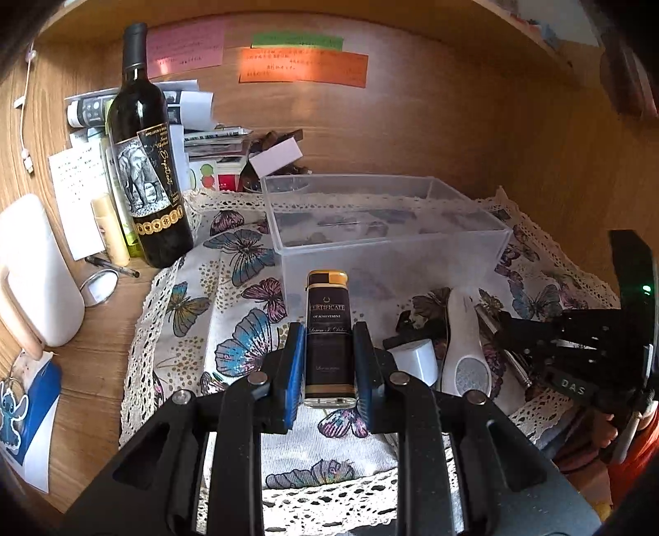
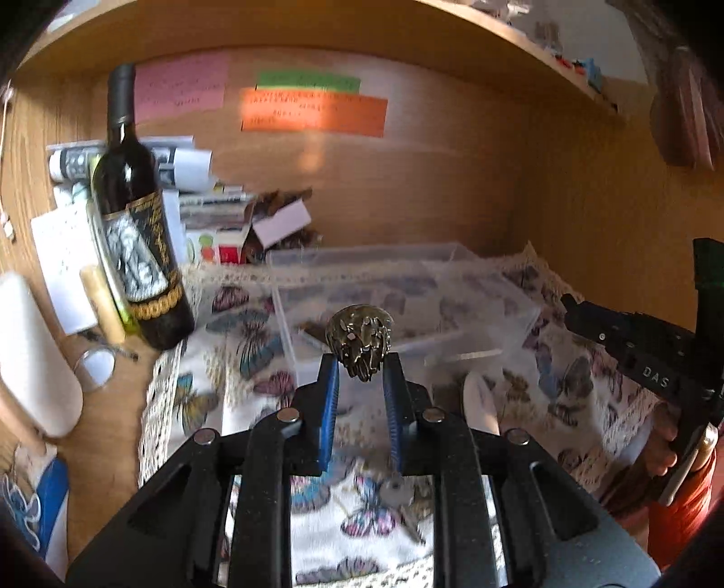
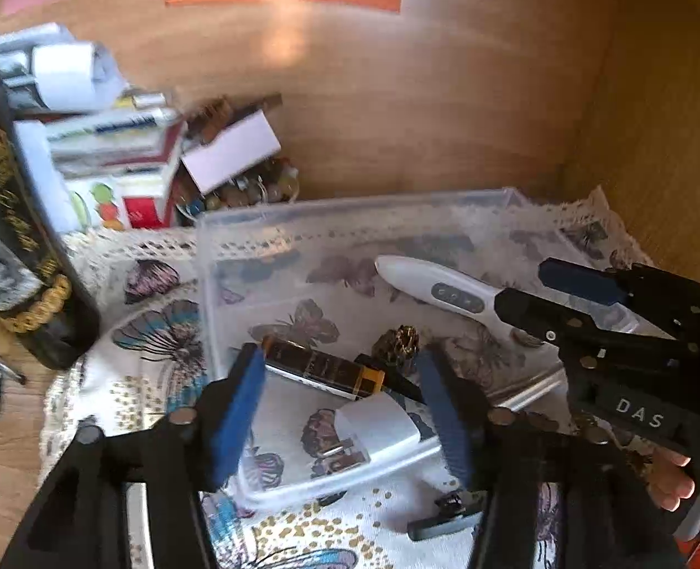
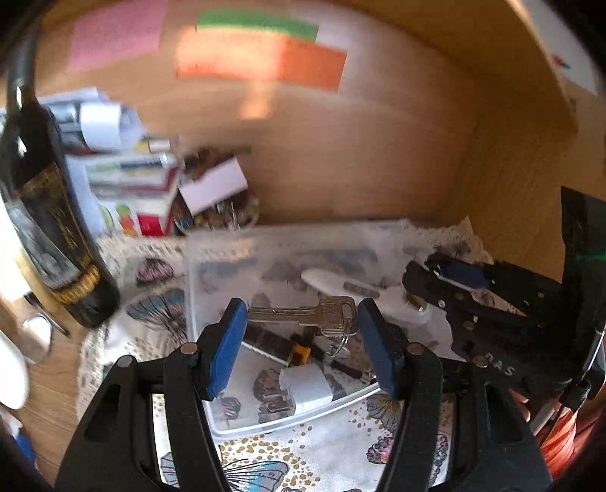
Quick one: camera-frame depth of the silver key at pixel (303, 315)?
Around 124 mm.
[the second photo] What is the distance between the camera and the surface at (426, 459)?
Around 68 mm.
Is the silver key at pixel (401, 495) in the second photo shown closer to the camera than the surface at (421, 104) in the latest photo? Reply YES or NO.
YES.
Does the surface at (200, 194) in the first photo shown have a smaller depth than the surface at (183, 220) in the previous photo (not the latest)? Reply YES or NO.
NO.
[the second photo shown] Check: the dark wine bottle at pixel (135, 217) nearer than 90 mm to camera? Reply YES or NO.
NO.
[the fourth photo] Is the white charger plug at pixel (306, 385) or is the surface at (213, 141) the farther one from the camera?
The surface at (213, 141).
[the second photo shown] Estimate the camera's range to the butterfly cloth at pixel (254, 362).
Around 248 mm.
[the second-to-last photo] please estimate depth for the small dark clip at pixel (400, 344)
Around 205 mm.
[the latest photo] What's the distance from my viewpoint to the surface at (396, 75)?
Around 254 mm.
